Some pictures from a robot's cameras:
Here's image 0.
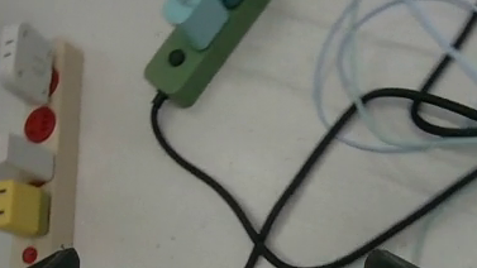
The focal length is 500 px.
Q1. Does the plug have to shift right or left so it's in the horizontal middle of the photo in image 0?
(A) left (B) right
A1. B

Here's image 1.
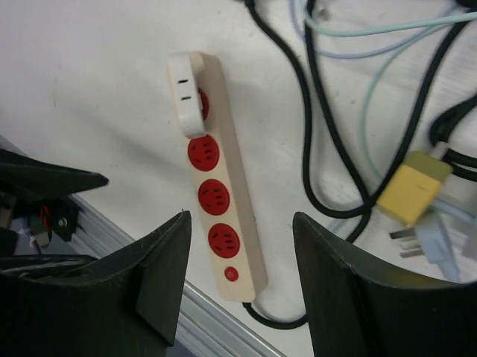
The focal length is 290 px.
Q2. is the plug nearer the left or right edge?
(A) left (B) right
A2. B

